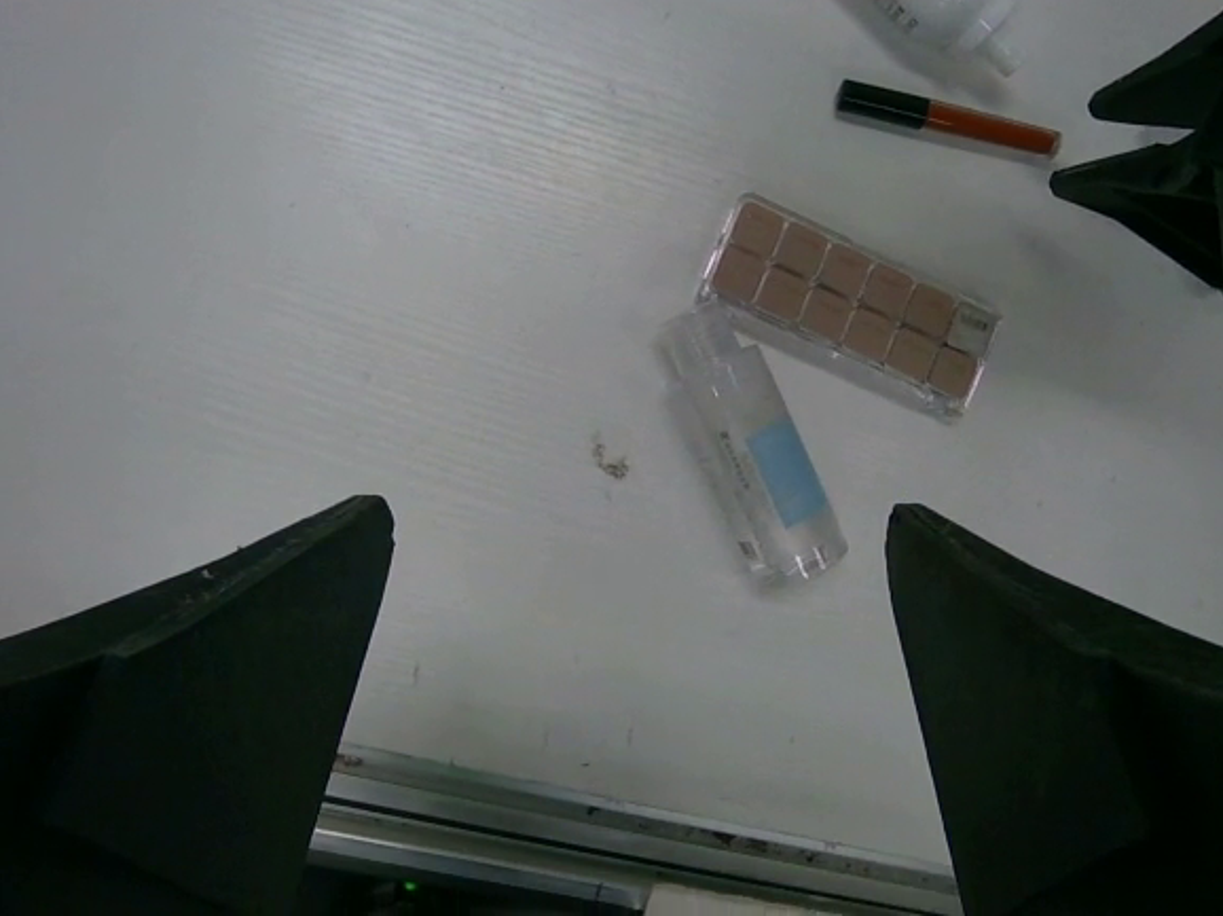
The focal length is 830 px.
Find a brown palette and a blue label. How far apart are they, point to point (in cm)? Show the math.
Brown palette: at (788, 271), depth: about 34.8 cm
Blue label: at (779, 451), depth: about 32.0 cm
Gap across the image: about 7.5 cm
Depth gap = 34.8 - 32.0 = 2.8 cm
Straight-line distance = sqrt(gap across the image^2 + depth gap^2) = sqrt(7.5^2 + 2.8^2) = 8.0 cm
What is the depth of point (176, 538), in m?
0.324
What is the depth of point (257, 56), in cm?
32.5
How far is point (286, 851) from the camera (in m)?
0.111
